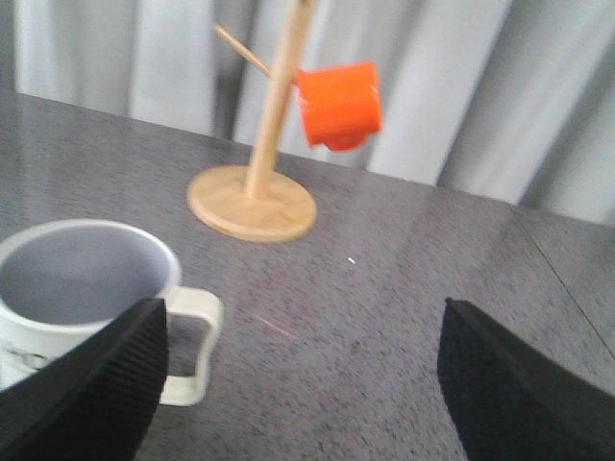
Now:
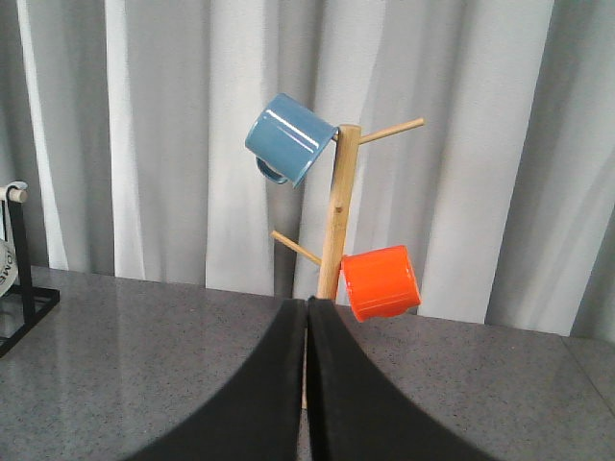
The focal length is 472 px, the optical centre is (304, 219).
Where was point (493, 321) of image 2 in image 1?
[444, 184]
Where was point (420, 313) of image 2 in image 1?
[370, 169]
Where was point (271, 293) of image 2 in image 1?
[208, 132]
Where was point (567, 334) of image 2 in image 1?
[515, 203]
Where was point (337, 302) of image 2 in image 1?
[283, 144]
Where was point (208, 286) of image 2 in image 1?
[132, 117]
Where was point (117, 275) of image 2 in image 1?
[21, 91]
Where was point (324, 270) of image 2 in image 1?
[273, 82]
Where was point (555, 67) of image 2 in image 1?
out of view
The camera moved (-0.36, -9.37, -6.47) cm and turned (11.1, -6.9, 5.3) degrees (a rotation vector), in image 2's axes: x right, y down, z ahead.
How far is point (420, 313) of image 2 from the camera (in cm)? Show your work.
In image 1: (370, 169)
Lens distortion: small
Corrected for the turn = (370, 169) rotated by (-11.1, 6.9, -5.3) degrees = (428, 252)
Parallax in y = 252 - 313 = -61 px
Pixels from centre = 252 - 219 = 33 px
Depth = (focal length * move down - pixels from centre * move ahead) / parallax = (472 * (-9.37) - 33 * (-6.47)) / (-61) = (-4422.64 - (-213.51)) / (-61) = -4209.13 / (-61) = 69.0 cm
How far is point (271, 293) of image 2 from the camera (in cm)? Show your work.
In image 1: (208, 132)
Lens distortion: small
Corrected for the turn = (208, 132) rotated by (-11.1, 6.9, -5.3) degrees = (264, 231)
Parallax in y = 231 - 293 = -62 px
Pixels from centre = 231 - 219 = 12 px
Depth = (focal length * move down - pixels from centre * move ahead) / parallax = (472 * (-9.37) - 12 * (-6.47)) / (-62) = (-4422.64 - (-77.64)) / (-62) = -4345 / (-62) = 70.1 cm
